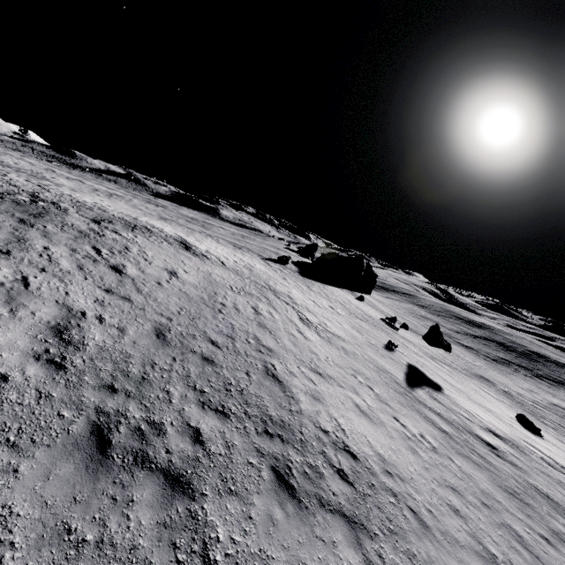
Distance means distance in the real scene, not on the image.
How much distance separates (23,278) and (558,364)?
9735cm

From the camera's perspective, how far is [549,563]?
332 inches

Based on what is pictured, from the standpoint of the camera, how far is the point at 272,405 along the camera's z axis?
8836mm

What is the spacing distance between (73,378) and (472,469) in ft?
48.3

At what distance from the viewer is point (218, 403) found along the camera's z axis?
789 centimetres

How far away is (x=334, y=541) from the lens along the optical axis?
5.88m

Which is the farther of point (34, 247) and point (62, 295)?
point (34, 247)

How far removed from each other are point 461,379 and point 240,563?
3363cm

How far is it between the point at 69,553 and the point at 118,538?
0.63 m

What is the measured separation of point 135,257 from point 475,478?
59.8ft

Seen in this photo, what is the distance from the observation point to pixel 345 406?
11.0m

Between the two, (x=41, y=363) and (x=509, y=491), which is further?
(x=509, y=491)

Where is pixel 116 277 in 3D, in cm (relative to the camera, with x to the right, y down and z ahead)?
(-691, -20, 1173)

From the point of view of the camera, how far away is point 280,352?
1242cm

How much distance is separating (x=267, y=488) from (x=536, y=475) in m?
16.7

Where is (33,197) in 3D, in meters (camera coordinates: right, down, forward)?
(-16.07, -5.49, 18.20)

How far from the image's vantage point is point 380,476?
8.31 meters

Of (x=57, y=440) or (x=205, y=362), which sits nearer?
(x=57, y=440)

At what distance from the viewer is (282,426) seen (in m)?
8.21

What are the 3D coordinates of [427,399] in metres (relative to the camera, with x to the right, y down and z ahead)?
(9.04, 7.28, 17.58)

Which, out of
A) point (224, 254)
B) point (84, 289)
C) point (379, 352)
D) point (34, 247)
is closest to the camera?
point (84, 289)

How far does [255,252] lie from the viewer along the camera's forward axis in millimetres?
43469

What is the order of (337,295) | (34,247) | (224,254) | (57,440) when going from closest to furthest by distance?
1. (57,440)
2. (34,247)
3. (224,254)
4. (337,295)
